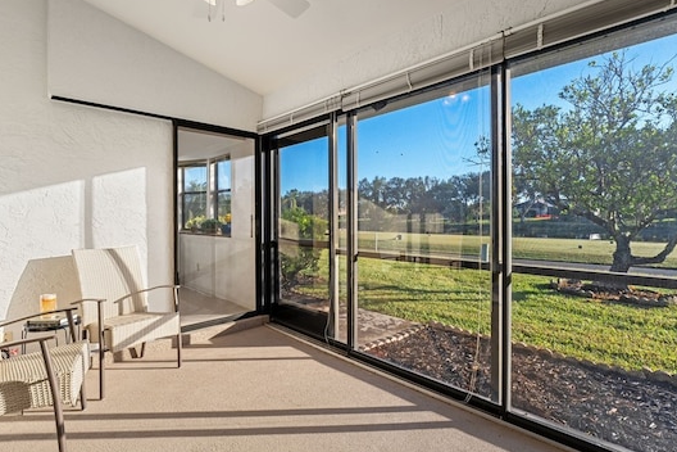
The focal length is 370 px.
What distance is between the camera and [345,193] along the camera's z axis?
3320mm

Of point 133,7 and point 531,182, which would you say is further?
point 133,7

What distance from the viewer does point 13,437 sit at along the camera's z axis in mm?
2027

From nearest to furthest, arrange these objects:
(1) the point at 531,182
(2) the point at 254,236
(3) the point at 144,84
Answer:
(1) the point at 531,182, (3) the point at 144,84, (2) the point at 254,236

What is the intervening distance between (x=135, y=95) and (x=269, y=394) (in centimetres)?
277

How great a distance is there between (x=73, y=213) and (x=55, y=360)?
146cm

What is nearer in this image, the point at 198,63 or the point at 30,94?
the point at 30,94

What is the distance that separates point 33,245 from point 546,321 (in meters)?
3.63

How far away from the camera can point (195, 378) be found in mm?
2801

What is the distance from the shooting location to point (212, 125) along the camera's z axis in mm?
3727

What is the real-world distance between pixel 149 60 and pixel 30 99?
101cm

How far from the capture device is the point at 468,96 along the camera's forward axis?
8.10 ft

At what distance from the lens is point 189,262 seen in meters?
4.16

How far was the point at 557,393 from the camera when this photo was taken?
2.18 metres

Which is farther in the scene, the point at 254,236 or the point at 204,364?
the point at 254,236

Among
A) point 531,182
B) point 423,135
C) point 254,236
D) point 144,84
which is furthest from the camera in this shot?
point 254,236

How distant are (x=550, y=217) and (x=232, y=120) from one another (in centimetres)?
309

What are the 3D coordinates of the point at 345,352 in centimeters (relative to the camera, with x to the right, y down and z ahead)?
(5, 110, 330)

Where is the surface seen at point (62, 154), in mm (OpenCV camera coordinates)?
(-2247, -579, 2888)

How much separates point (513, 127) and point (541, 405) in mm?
1611

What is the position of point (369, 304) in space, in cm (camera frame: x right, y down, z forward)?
(26, 66, 318)

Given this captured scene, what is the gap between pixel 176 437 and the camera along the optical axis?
2.08 metres

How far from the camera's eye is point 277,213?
415 centimetres
